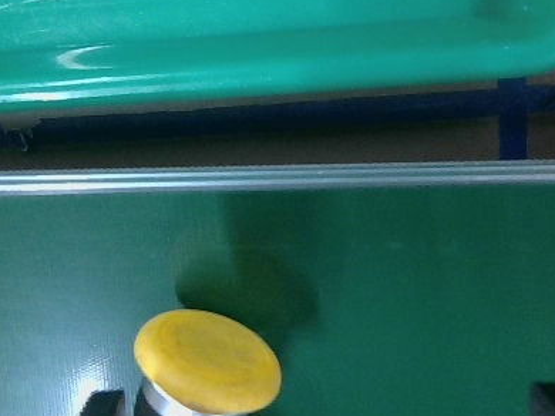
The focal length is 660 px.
distance from camera to the spot at pixel (94, 187) - 0.181 metres
sensor-to-spot at pixel (383, 230) distance - 0.178 metres
the spot at pixel (83, 46) depth from viewpoint - 0.239 metres
the spot at pixel (76, 59) depth - 0.233 metres
sensor-to-spot at pixel (207, 215) distance - 0.180 metres
measured depth of the spot at pixel (24, 257) - 0.186 metres
